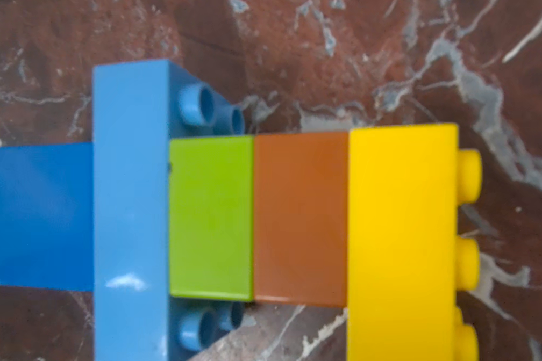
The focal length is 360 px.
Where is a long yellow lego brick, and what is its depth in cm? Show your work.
Location: (415, 177)
Opposite edges: (348, 312), (459, 313)
Apparent span = √((459 − 348)² + (313 − 312)²) = 111 px
Real span ≈ 2.0 cm
Distance from the camera = focal length × real span ÷ apparent span = 360 × 2.0 ÷ 111 = 6.5 cm
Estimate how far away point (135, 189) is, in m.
0.079
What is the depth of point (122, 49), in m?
0.116
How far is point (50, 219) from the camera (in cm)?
8.6
